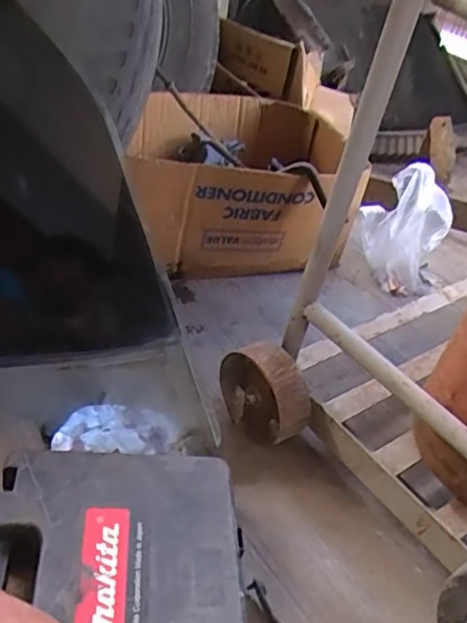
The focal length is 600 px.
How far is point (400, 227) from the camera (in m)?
1.098
